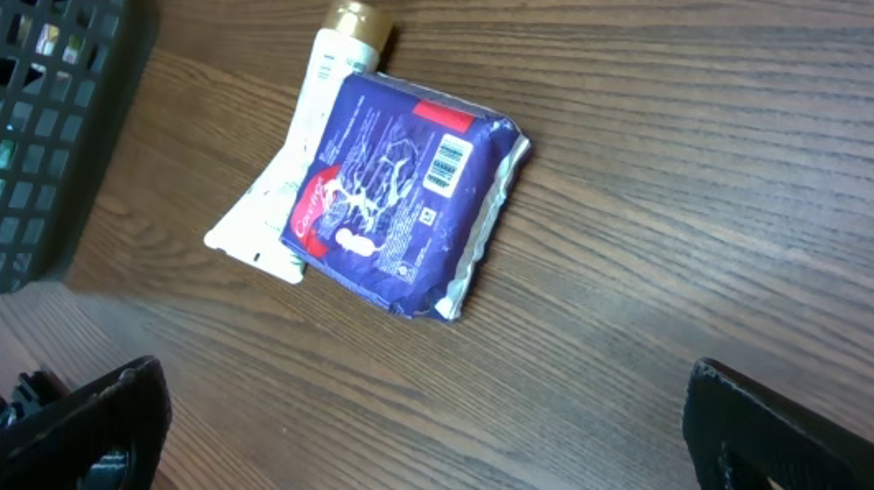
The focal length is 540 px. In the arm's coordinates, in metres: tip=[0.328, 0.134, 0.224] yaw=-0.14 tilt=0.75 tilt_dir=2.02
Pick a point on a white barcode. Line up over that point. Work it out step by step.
White barcode: pixel (451, 153)
Where the gripper would land: (616, 317)
Error right in the picture ≈ -0.076 m
Error up in the picture ≈ 0.090 m
Picture right, in the arm's axes = (cos(yaw), sin(yaw)) = (cos(-0.14), sin(-0.14)) = (0.990, -0.140)
Picture up, in the arm's axes = (-sin(yaw), cos(yaw)) = (0.140, 0.990)
Move = error right × picture right + error up × picture up = -0.076 × (0.990, -0.140) + 0.090 × (0.140, 0.990) = (-0.063, 0.100) m
Target = tip + move = (0.328, 0.134) + (-0.063, 0.100) = (0.265, 0.234) m
Length of the move = √((-0.063)² + 0.100²) = 0.118 m
Lined up to begin with (within 0.02 m)? 0.118 ≥ 0.02, so no
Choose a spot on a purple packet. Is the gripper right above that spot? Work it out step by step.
Purple packet: pixel (412, 175)
Where the gripper would land: (616, 317)
Error right in the picture ≈ -0.101 m
Error up in the picture ≈ 0.081 m
Picture right, in the arm's axes = (cos(yaw), sin(yaw)) = (cos(-0.14), sin(-0.14)) = (0.990, -0.140)
Picture up, in the arm's axes = (-sin(yaw), cos(yaw)) = (0.140, 0.990)
Move = error right × picture right + error up × picture up = -0.101 × (0.990, -0.140) + 0.081 × (0.140, 0.990) = (-0.089, 0.094) m
Target = tip + move = (0.328, 0.134) + (-0.089, 0.094) = (0.239, 0.228) m
Length of the move = √((-0.089)² + 0.094²) = 0.129 m
Lined up (within 0.02 m)? 0.129 ≥ 0.02, so no
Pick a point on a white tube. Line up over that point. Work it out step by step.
White tube: pixel (242, 235)
Where the gripper would land: (616, 317)
Error right in the picture ≈ -0.256 m
Error up in the picture ≈ 0.052 m
Picture right, in the arm's axes = (cos(yaw), sin(yaw)) = (cos(-0.14), sin(-0.14)) = (0.990, -0.140)
Picture up, in the arm's axes = (-sin(yaw), cos(yaw)) = (0.140, 0.990)
Move = error right × picture right + error up × picture up = -0.256 × (0.990, -0.140) + 0.052 × (0.140, 0.990) = (-0.246, 0.087) m
Target = tip + move = (0.328, 0.134) + (-0.246, 0.087) = (0.082, 0.221) m
Length of the move = √((-0.246)² + 0.087²) = 0.261 m
Lined up to begin with (within 0.02 m)? 0.261 ≥ 0.02, so no
